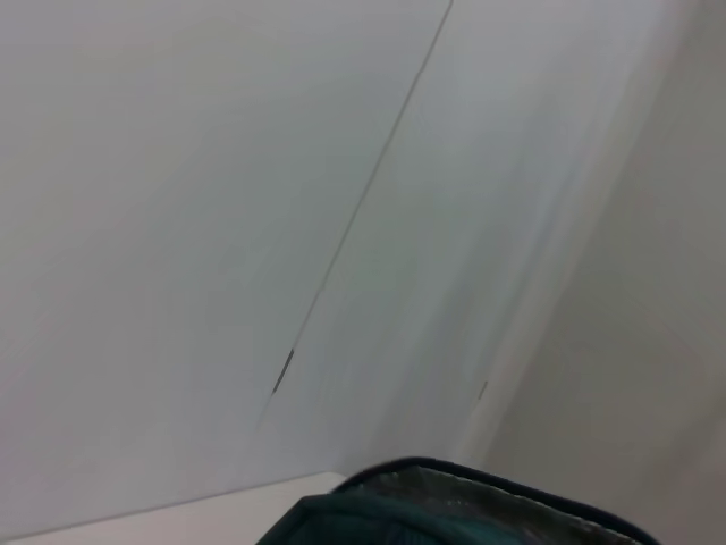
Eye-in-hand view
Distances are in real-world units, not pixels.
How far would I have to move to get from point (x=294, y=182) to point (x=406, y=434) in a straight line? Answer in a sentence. distance from point (x=294, y=182) to point (x=406, y=434) is roughly 569 millimeters
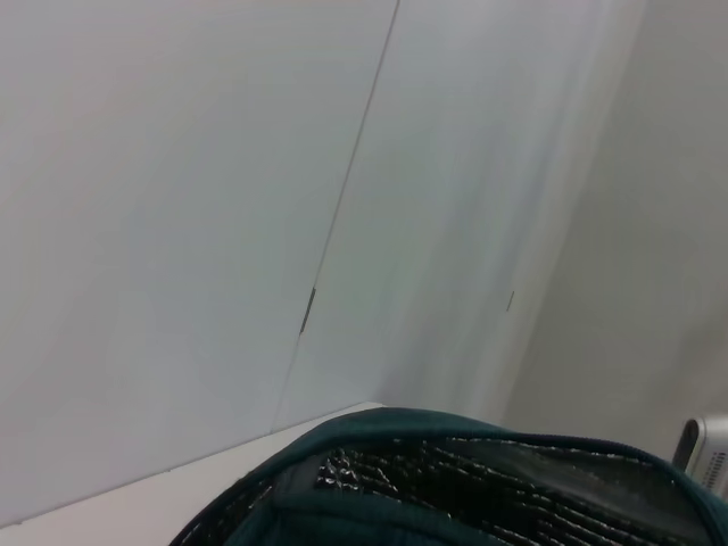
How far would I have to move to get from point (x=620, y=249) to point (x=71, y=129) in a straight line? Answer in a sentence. distance from point (x=620, y=249) to point (x=71, y=129) is roughly 1330 millimeters
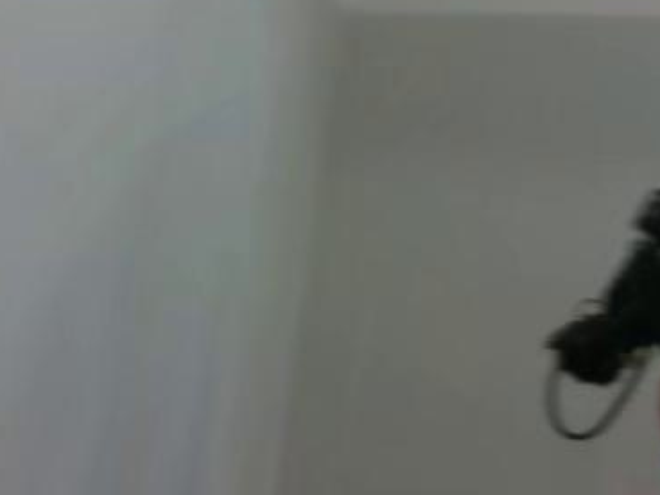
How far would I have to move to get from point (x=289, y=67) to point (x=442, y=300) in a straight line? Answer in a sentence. distance from point (x=289, y=67) to point (x=442, y=300) is roughly 416 millimeters
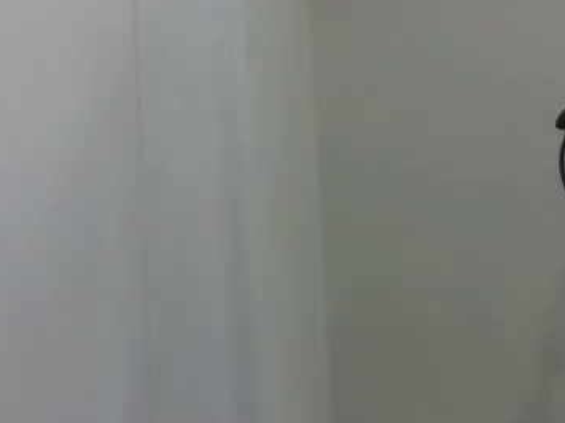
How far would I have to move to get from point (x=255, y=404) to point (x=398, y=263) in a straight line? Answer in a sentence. distance from point (x=255, y=404) to point (x=398, y=263) is roughly 459 millimeters
